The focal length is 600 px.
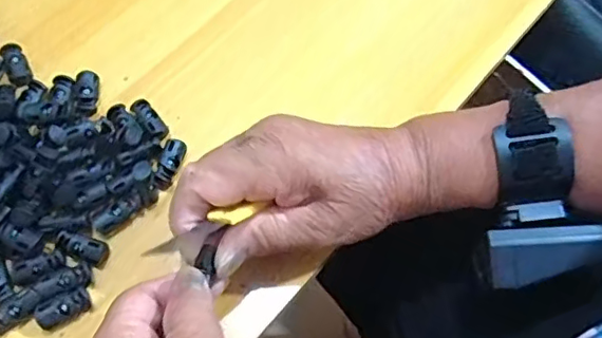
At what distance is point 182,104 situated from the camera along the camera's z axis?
37.3 cm

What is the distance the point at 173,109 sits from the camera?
1.217 feet

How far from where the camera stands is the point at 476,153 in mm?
300

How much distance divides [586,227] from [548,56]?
74.2 centimetres

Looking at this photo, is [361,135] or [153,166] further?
[153,166]

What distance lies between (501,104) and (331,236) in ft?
0.387

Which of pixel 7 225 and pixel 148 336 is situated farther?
pixel 7 225

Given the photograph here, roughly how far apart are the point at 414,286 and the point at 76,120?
242 mm

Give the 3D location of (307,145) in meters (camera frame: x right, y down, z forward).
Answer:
(0.003, -0.011, 0.285)

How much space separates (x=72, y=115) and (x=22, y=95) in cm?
3.8

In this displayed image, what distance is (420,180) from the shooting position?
11.82 inches

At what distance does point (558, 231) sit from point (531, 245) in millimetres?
16

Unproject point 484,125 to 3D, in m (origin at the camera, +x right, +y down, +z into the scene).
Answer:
(0.094, -0.022, 0.307)

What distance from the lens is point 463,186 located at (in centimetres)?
30.2

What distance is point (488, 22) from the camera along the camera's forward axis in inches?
16.55

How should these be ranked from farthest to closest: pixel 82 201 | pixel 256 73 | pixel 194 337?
pixel 256 73
pixel 82 201
pixel 194 337

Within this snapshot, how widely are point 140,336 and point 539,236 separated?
197 mm

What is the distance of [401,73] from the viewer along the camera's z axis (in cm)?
40.4

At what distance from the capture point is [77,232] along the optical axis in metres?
0.328

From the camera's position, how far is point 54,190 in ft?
1.104

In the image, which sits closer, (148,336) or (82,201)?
(148,336)

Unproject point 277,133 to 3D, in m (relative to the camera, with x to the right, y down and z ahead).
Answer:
(-0.011, -0.017, 0.284)

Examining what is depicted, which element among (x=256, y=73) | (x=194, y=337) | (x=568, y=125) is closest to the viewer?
(x=194, y=337)
